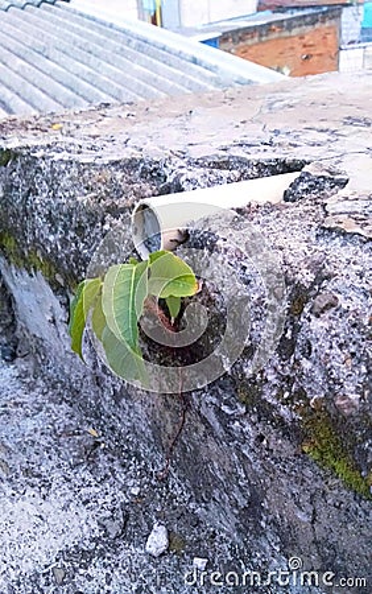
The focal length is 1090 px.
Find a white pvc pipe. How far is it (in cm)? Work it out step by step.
Pixel: (195, 206)
Edges: (132, 232), (298, 173)
Size in pixels = √((298 − 132)² + (232 − 173)²) = 176 px
True size ≈ 16.3 cm
Distance from the camera = focal length × true size / size in pixels = 1090 × 16.3 / 176 = 100.9 cm
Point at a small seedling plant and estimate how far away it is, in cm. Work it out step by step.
Pixel: (128, 306)
Edges: (79, 355), (177, 256)
Size in pixels = √((177 − 79)² + (355 − 256)²) = 139 px
True size ≈ 11.9 cm
Distance from the camera = focal length × true size / size in pixels = 1090 × 11.9 / 139 = 93.3 cm
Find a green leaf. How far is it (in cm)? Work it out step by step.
Pixel: (124, 300)
Edges: (123, 341), (127, 264)
Size in pixels = √((127 − 123)² + (341 − 264)²) = 77 px
True size ≈ 6.5 cm
Distance from the camera = focal length × true size / size in pixels = 1090 × 6.5 / 77 = 92.0 cm
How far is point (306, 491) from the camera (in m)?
0.911
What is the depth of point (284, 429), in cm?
90.0
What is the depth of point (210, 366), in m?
0.971
